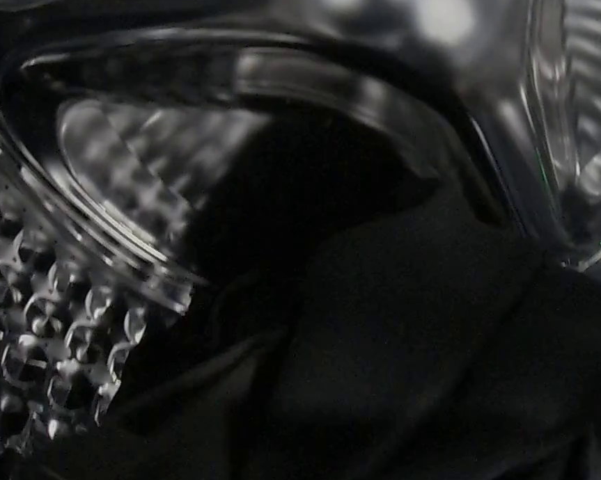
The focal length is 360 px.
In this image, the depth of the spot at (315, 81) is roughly 0.150 metres.
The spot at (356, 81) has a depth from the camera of 0.146 metres.
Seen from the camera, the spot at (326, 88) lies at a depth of 0.151 metres.
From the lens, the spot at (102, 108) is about 0.184 metres away.
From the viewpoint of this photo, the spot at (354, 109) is 0.155 metres away.
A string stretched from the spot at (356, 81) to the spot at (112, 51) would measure 0.118 metres.
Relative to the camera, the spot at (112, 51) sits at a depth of 0.156 metres.
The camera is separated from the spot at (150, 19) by 0.142 metres.
